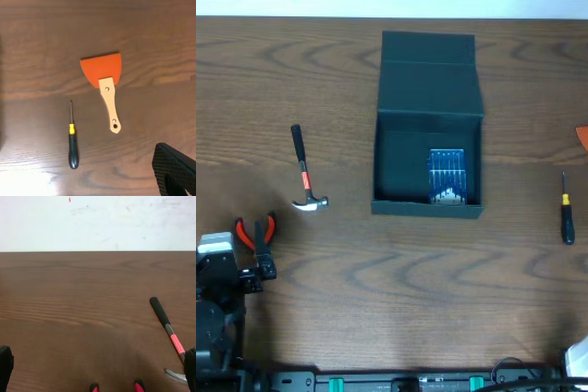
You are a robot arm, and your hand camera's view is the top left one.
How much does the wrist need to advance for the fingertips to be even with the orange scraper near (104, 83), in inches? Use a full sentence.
Projected onto the approach axis, the distance from the fingertips to the orange scraper near (104, 83) comes to 13.5 in.
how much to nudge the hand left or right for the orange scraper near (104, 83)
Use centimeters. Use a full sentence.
Laterally, the orange scraper near (104, 83) lies away from the gripper tips by 7.0 cm right.
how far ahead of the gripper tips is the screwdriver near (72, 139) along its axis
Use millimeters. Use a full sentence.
The remaining forward travel before the fingers are even with the screwdriver near (72, 139) is 283 mm.
